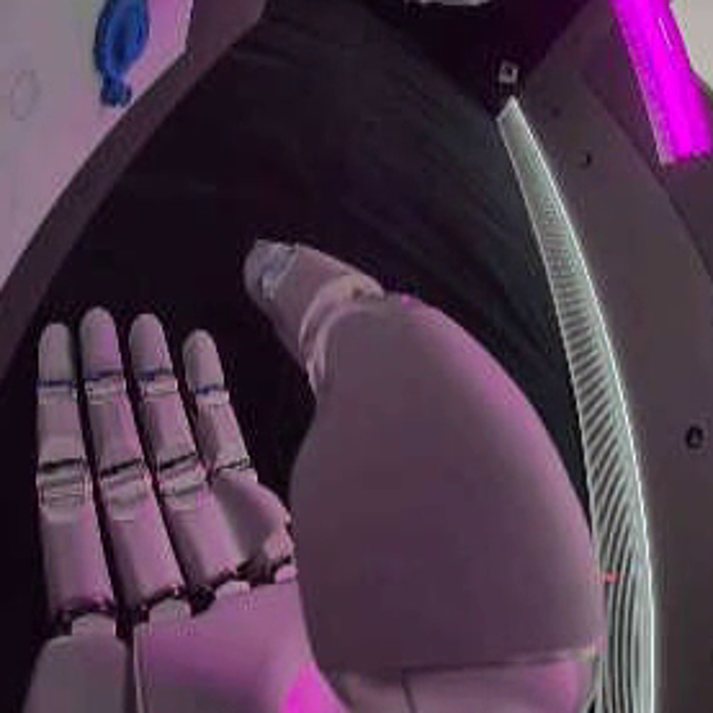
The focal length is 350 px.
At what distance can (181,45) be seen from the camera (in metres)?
0.301

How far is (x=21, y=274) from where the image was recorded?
179 millimetres

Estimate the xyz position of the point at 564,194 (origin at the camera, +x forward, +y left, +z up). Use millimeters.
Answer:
(1961, -1349, 829)

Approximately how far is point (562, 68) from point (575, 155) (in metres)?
0.916

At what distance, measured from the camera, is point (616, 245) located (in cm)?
155.0

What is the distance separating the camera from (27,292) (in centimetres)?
19.4

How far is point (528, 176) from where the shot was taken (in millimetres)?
2240

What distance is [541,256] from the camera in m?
1.931

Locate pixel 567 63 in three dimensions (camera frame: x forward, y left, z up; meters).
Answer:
(2.243, -1.785, 1.916)

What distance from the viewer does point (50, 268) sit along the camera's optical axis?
0.223 m

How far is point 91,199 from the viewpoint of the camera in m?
0.261

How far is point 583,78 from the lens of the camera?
2.054 m

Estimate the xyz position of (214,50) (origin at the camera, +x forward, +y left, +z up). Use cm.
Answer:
(43.8, 20.7, 39.0)
